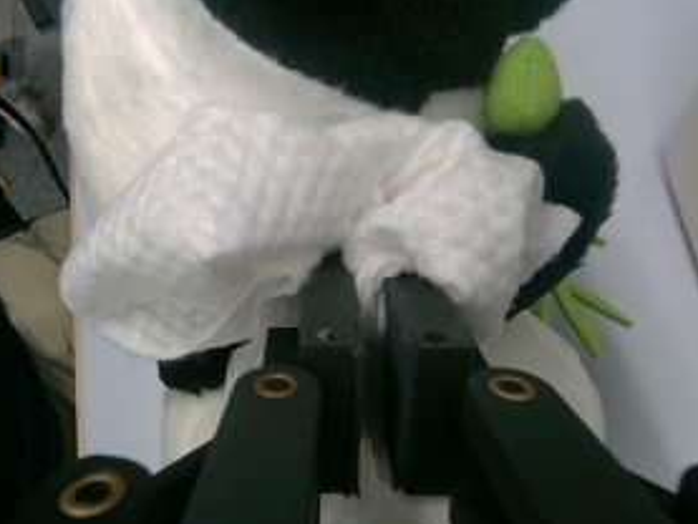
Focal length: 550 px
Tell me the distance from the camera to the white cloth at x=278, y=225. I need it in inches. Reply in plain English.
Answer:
I'd say 3.6 inches.
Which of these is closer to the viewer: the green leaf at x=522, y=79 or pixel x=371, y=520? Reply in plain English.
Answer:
Pixel x=371, y=520 sits closer.
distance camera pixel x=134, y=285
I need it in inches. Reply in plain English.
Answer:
Roughly 3.7 inches from the viewpoint.
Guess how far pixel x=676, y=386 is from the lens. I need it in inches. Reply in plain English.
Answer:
9.0 inches or so.
